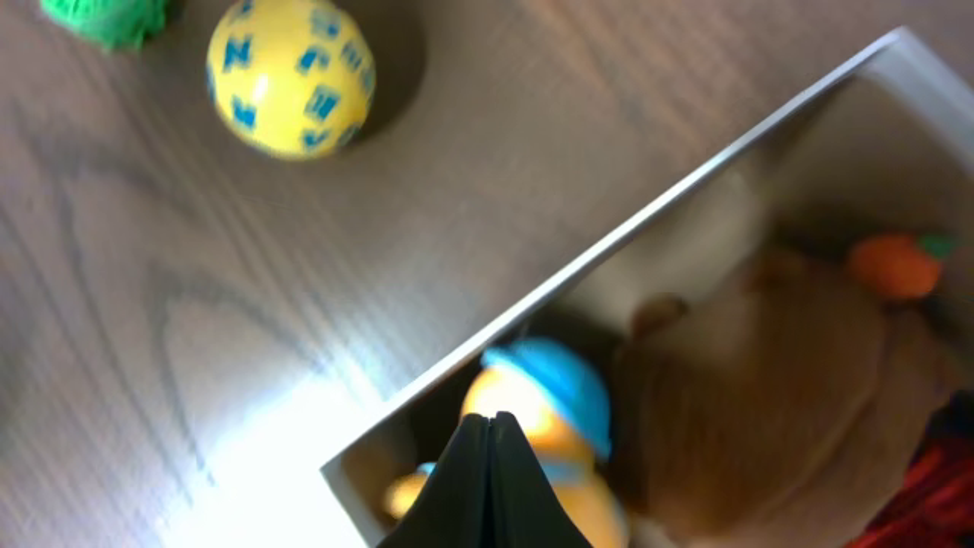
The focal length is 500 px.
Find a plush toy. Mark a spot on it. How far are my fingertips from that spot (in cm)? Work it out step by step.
Where the fingertips would meet: at (481, 453), depth ≈ 9.5 cm
Plush toy: at (894, 261), depth ≈ 15.6 cm
Forward = object depth - fingertip depth = 15.6 - 9.5 = 6.1 cm
Right of the fingertips ≈ 13.2 cm
Down from the fingertips ≈ -3.8 cm
Total distance = sqrt(forward^2 + right^2 + down^2) = sqrt(6.1^2 + 13.2^2 + (-3.8)^2) = 15.0 cm
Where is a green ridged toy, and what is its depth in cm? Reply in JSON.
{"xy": [116, 23], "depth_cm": 23.5}
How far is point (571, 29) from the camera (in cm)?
23.7
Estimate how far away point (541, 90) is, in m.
0.235
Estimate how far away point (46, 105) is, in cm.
25.3
